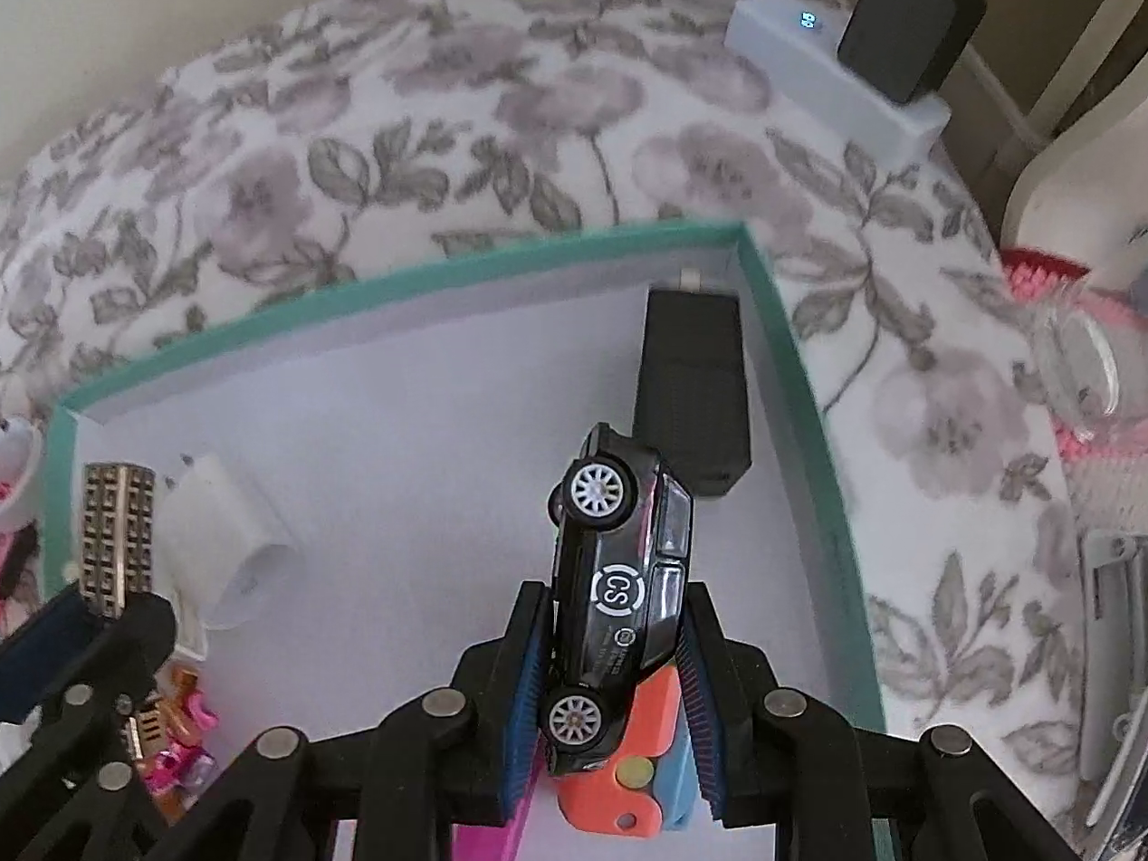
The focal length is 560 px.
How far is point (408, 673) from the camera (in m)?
0.16
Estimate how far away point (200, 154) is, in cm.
22.0
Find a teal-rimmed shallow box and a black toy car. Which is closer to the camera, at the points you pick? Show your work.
Teal-rimmed shallow box: pixel (407, 416), depth ≈ 18.0 cm
Black toy car: pixel (619, 510), depth ≈ 10.4 cm
Compare the depths: 10.4 < 18.0
Answer: black toy car
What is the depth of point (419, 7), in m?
0.25
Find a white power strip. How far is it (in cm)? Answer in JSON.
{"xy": [789, 36], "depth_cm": 20.1}
